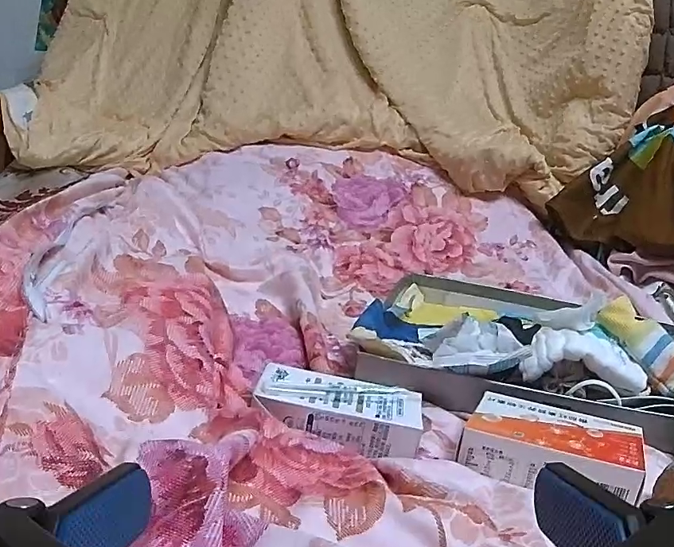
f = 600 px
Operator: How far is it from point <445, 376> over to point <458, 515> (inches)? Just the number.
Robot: 7.2
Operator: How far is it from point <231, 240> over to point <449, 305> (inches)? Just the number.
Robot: 11.1
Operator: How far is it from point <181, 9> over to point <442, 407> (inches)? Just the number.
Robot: 39.4
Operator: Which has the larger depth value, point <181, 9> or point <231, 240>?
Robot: point <181, 9>
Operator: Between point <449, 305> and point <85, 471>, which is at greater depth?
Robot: point <449, 305>
